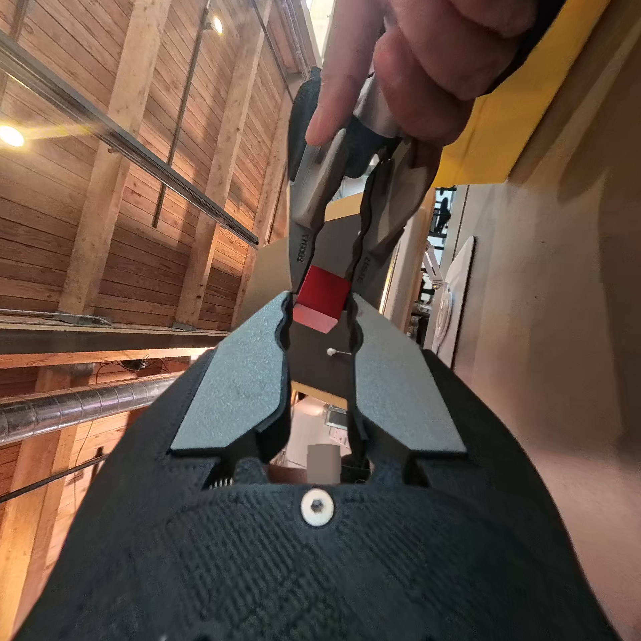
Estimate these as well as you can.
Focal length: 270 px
1. From this vantage point, how far off is the spot at <207, 329>? (in feet) Leave out the unit.
13.3
2. distance from camera to the cube at <321, 301>? (in feet) Leave out the unit.
0.5
3. How much further from the camera does the spot at <10, 495> appear to be than the spot at <215, 457>? (in feet) Leave out the unit.
5.3
4. Does the gap between the lens and the spot at <284, 152> exceed 30 feet? Write 1 for yes and 0 for no.
0
5. The cube at <321, 301> is how far from the spot at <10, 495>? (in feet) Leave out the unit.
8.9
6. Which is closest to the camera between the spot at <246, 79> and the spot at <632, 567>?
spot at <632, 567>
7. distance camera the spot at <21, 571>
(in feet) Leave out the unit.
6.7
